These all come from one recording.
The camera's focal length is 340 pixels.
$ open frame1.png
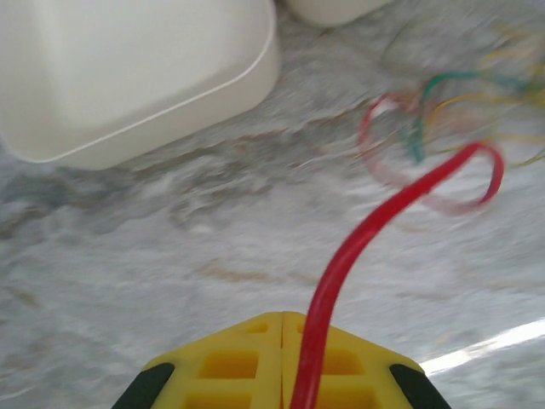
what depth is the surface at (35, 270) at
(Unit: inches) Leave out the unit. 13.8
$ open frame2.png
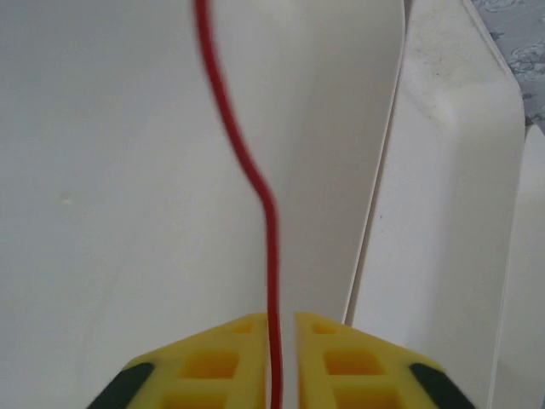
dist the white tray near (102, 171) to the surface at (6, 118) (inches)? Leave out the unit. 1.6
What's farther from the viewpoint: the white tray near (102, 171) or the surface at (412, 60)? surface at (412, 60)
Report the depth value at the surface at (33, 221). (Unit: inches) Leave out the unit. 5.7
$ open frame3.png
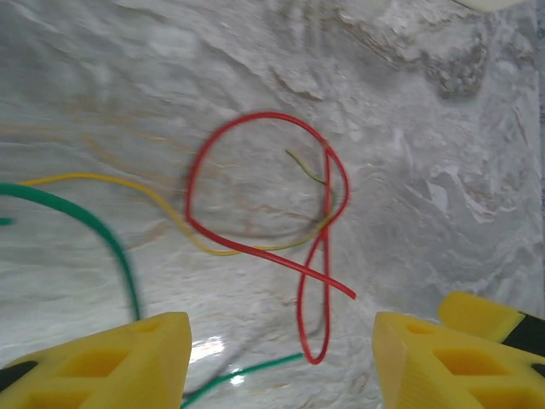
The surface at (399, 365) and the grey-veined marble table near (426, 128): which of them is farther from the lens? grey-veined marble table near (426, 128)
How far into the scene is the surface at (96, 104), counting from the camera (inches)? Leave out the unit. 5.5
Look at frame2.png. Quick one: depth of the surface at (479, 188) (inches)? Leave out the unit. 14.8
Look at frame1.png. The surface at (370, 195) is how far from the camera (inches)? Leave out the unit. 11.6
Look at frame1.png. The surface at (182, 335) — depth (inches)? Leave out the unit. 12.4
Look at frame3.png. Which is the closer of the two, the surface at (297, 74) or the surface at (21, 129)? surface at (21, 129)
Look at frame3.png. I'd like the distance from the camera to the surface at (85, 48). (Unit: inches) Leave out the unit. 5.4
